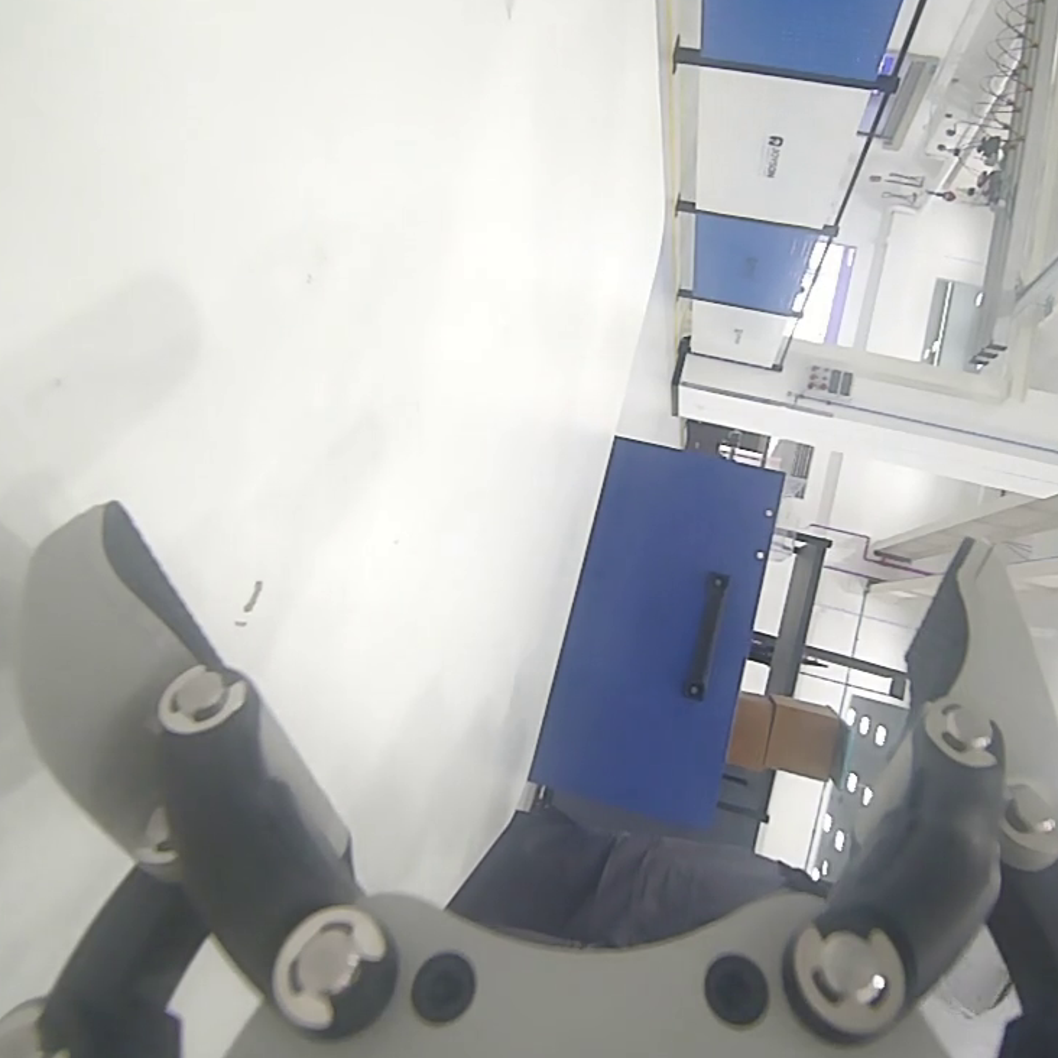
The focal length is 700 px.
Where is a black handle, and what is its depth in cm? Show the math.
Location: (706, 636)
Edge pixels: (693, 698), (721, 572)
Apparent size = √((721 − 693)² + (698 − 572)²) = 129 px
Physical size ≈ 14.0 cm
Depth = focal length × physical size / apparent size = 700 × 14.0 / 129 = 76.0 cm
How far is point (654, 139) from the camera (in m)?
0.538
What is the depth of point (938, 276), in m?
6.436
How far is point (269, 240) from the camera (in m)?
0.146
